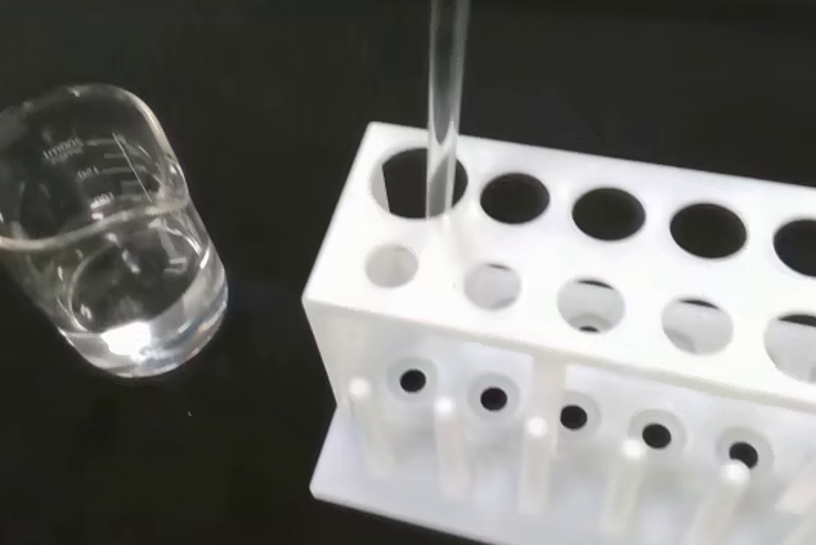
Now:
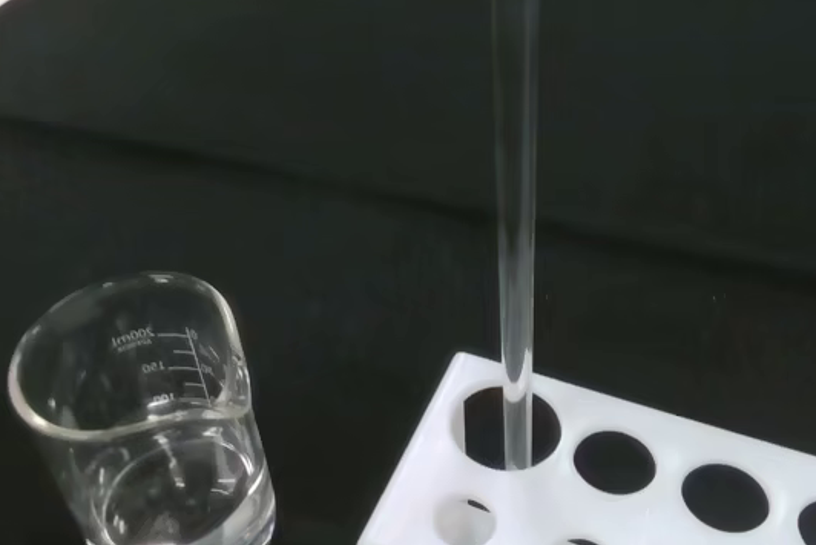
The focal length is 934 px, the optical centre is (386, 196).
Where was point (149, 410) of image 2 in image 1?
[92, 211]
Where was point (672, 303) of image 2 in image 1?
[564, 44]
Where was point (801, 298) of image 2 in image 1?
[680, 23]
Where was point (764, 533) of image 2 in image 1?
[640, 237]
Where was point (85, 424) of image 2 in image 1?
[35, 232]
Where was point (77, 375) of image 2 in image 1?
[17, 188]
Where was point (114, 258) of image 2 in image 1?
[22, 69]
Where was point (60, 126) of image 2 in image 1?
out of view
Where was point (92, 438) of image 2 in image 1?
[46, 245]
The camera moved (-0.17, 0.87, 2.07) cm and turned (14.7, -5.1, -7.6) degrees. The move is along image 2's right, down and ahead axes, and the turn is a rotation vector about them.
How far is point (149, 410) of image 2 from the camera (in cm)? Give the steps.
Match in image 1: (92, 211)
Lens distortion: small
Without the rotation = (92, 211) rotated by (-14.7, 5.1, 7.6) degrees = (158, 418)
Disparity in x = 158 − 149 = 9 px, too small to triangulate
Depth by eye ≈ 34.0 cm
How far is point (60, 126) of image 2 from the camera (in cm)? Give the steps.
Match in image 1: out of view, so can't triangulate
Depth by eye ≈ 56.2 cm
